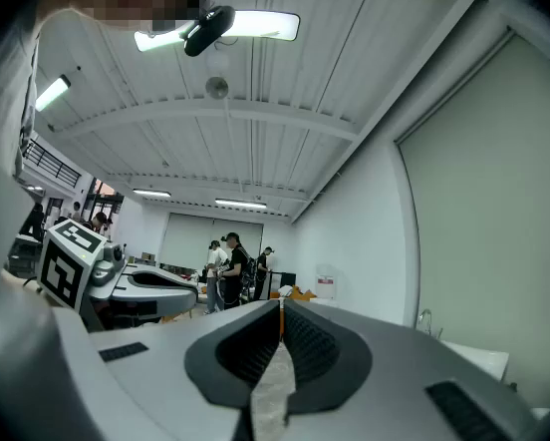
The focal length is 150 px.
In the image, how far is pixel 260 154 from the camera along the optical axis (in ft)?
7.66

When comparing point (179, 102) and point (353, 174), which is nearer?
point (179, 102)

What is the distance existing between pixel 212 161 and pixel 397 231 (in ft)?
9.62

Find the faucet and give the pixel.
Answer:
(425, 318)

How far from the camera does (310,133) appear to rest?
181.8 centimetres

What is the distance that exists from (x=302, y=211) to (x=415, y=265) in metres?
3.13

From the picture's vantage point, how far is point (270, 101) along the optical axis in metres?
1.43

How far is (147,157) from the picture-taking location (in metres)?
2.47

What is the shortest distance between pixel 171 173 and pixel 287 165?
8.708ft

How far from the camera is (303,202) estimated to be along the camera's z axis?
376.8 centimetres

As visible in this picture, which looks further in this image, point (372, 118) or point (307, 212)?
point (307, 212)

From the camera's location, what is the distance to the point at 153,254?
4290mm

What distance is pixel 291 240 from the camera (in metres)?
4.83

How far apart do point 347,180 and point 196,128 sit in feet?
7.58

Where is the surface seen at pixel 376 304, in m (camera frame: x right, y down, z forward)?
(0.928, 0.769, 1.101)

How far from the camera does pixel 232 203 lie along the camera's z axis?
3417 millimetres

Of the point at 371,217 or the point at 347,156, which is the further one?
the point at 347,156

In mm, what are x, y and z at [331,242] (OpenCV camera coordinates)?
(903, 357, 2300)
